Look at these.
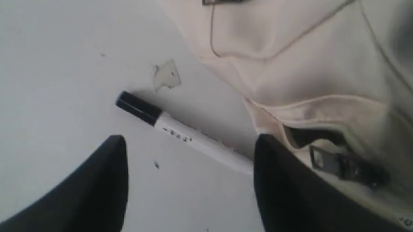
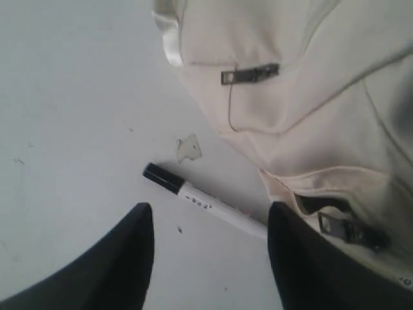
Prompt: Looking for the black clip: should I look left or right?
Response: right

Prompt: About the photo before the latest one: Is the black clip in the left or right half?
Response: right

